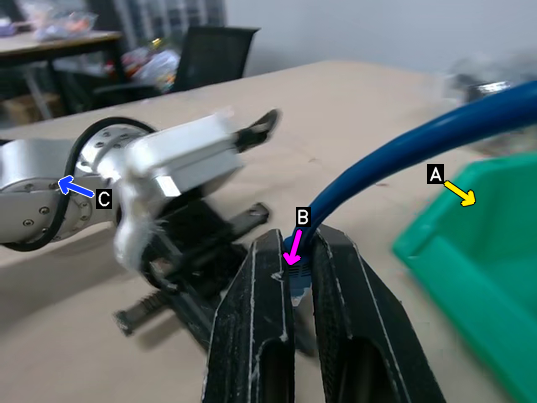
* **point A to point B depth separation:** 8 centimetres
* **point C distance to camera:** 20 centimetres
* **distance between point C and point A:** 23 centimetres
